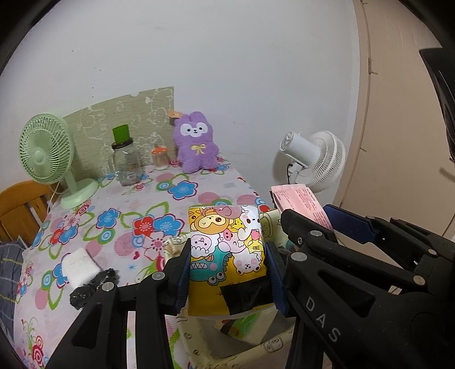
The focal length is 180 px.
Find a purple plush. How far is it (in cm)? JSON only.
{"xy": [193, 133], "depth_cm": 53.0}
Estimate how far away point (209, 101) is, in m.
0.583
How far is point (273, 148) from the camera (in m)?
0.798
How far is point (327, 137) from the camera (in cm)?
62.6
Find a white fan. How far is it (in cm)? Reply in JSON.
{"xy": [321, 155], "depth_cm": 63.2}
